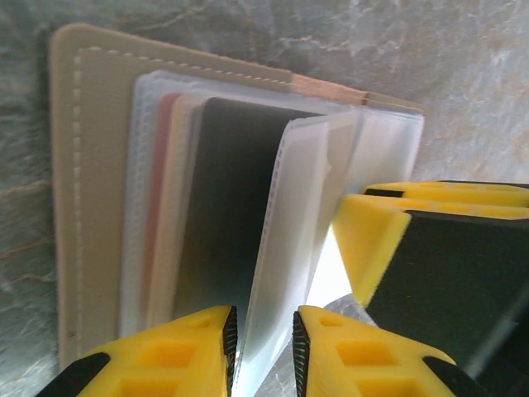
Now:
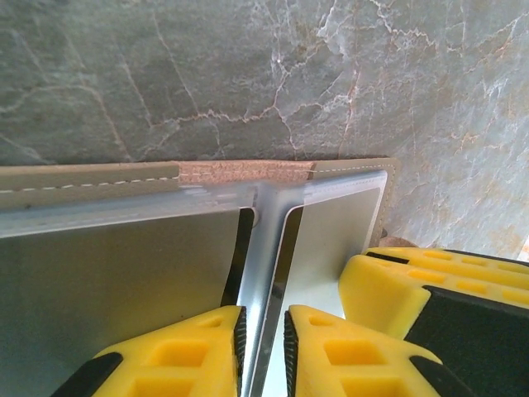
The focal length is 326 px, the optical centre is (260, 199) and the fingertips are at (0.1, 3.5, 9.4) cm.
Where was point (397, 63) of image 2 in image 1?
[432, 20]
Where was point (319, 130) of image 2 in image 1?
[374, 69]
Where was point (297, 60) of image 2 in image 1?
[367, 5]
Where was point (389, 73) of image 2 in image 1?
[426, 28]
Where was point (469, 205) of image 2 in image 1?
[471, 168]
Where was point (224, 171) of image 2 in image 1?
[314, 87]
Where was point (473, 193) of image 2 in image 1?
[474, 157]
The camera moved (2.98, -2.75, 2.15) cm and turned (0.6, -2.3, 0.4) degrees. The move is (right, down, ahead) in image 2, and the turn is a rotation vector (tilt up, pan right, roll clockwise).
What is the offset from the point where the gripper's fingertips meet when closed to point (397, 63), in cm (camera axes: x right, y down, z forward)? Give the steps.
Same point in image 1: (432, 20)
Lens distortion: small
With the camera's turn undone = (432, 20) rotated by (-0.6, 2.3, -0.4) degrees = (447, 19)
Disparity in x = 447 - 397 = 50 px
Pixels from centre = 447 - 260 = 187 px
Depth = (focal length * move right - pixels from centre * move ahead) / disparity = (326 * 2.98 - 187 * 2.15) / 50 = (971.48 - 402.05) / 50 = 569.43 / 50 = 11.4 cm
Right of the camera = (x - centre x) * depth / focal length = (397 - 260) * 11.4 / 326 = 4.8 cm
Down from the camera = (y - centre y) * depth / focal length = (63 - 199) * 11.4 / 326 = -4.8 cm
Offset = (right, down, depth) - fingertips = (4.8, -4.8, 11.4) - (0.1, 3.5, 9.4) = (4.7, -8.3, 2.0) cm
Would closing now pinch that exact spot? no
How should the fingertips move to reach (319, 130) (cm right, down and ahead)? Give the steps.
Same point in image 1: (374, 69)
Lens distortion: small
With the camera's turn undone = (374, 69) rotated by (-0.6, 2.3, -0.4) degrees = (387, 70)
Disparity in x = 387 - 319 = 68 px
Pixels from centre = 387 - 260 = 127 px
Depth = (focal length * move right - pixels from centre * move ahead) / disparity = (326 * 2.98 - 127 * 2.15) / 68 = (971.48 - 273.05) / 68 = 698.43 / 68 = 10.3 cm
Right of the camera = (x - centre x) * depth / focal length = (319 - 260) * 10.3 / 326 = 1.9 cm
Down from the camera = (y - centre y) * depth / focal length = (130 - 199) * 10.3 / 326 = -2.2 cm
Offset = (right, down, depth) - fingertips = (1.9, -2.2, 10.3) - (0.1, 3.5, 9.4) = (1.8, -5.7, 0.9) cm
Would closing now pinch that exact spot? no
